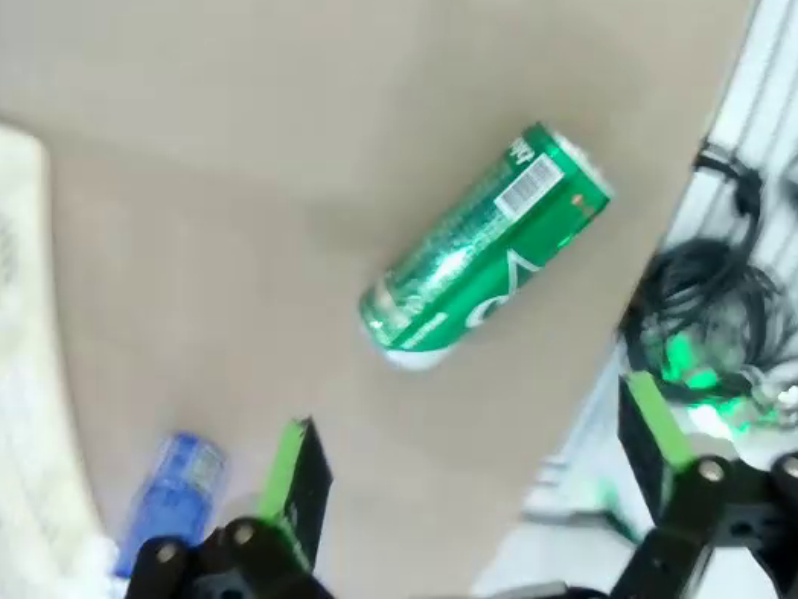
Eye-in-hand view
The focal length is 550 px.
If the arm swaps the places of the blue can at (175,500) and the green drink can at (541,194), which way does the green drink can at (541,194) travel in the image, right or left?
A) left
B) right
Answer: A) left
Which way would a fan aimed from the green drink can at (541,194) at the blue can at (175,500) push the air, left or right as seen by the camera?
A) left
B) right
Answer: A) left
